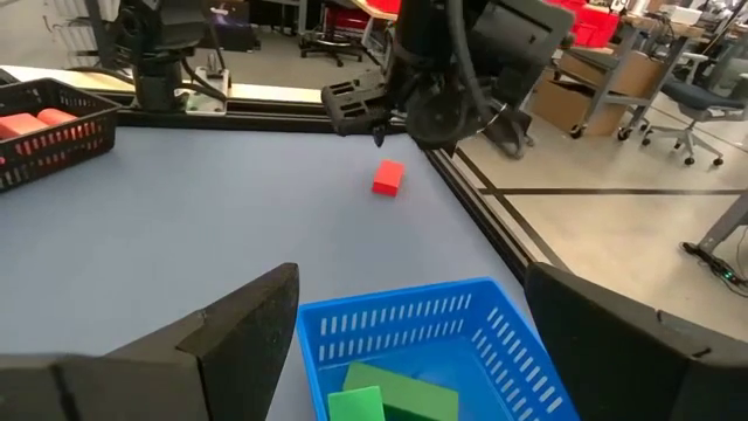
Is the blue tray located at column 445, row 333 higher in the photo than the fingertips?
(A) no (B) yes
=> (A)
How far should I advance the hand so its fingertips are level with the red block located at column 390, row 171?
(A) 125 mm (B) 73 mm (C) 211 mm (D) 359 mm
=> (D)
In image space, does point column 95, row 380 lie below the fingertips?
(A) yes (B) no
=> (A)
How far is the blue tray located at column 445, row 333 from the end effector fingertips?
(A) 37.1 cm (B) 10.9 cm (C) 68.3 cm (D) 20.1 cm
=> (D)
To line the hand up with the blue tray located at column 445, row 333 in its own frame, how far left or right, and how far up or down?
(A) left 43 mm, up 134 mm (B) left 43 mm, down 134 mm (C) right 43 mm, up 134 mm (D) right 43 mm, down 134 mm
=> (D)
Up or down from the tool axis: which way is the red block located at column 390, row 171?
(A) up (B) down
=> (B)
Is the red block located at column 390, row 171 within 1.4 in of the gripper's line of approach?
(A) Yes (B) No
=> (B)
